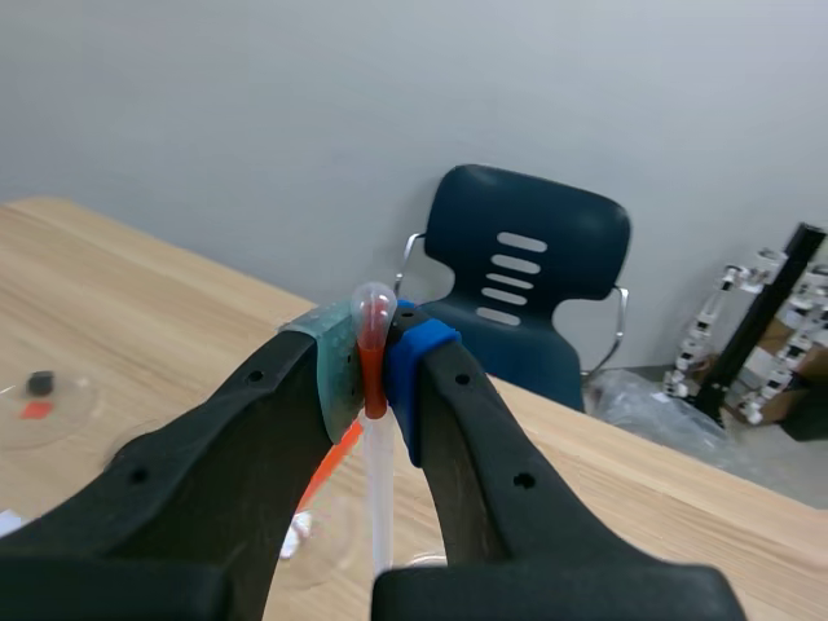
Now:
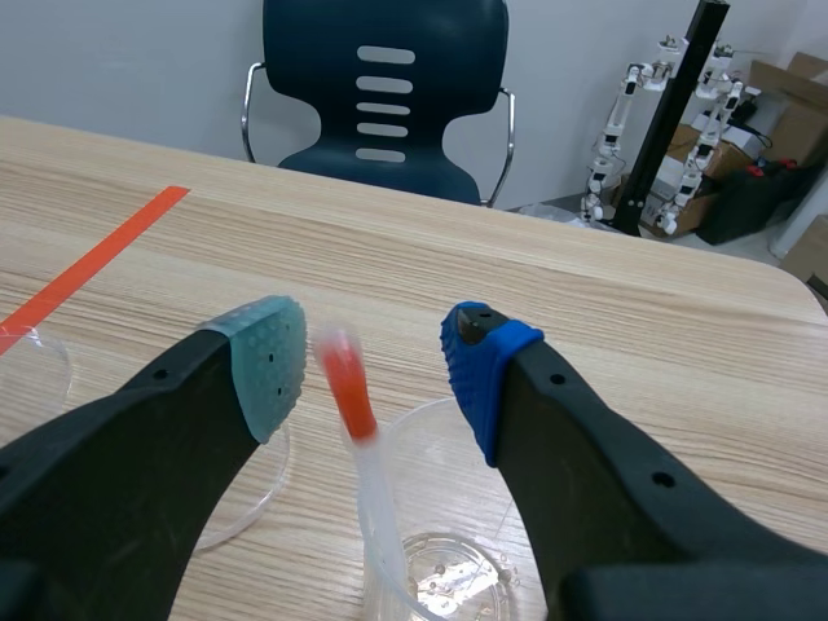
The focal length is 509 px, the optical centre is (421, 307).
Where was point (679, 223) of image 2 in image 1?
[764, 414]
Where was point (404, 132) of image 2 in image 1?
[523, 301]
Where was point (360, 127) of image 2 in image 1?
[485, 291]
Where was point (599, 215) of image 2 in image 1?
[683, 391]
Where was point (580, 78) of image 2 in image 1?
[679, 268]
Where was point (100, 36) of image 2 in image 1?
[304, 196]
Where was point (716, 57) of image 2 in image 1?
[811, 274]
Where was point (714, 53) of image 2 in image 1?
[811, 270]
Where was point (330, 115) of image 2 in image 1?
[463, 278]
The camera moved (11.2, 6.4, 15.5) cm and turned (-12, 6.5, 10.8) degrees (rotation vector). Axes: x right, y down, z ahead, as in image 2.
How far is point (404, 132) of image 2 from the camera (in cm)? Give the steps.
Match in image 1: (523, 301)
Lens distortion: small
Without the rotation = (523, 301) rotated by (12, -6.5, -10.8) degrees = (453, 180)
Parallax in x = 453 - 404 = 49 px
Pixels from centre = 453 - 421 = 32 px
Depth = (focal length * move right - pixels from centre * move ahead) / parallax = (509 * 11.2 - 32 * 15.5) / 49 = (5700.8 - 496) / 49 = 5204.8 / 49 = 106.2 cm
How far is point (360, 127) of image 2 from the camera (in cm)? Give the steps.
Match in image 1: (485, 291)
Lens distortion: small
Without the rotation = (485, 291) rotated by (12, -6.5, -10.8) degrees = (414, 176)
Parallax in x = 414 - 360 = 54 px
Pixels from centre = 414 - 421 = -7 px
Depth = (focal length * move right - pixels from centre * move ahead) / parallax = (509 * 11.2 - (-7) * 15.5) / 54 = (5700.8 - (-108.5)) / 54 = 5809.3 / 54 = 107.6 cm
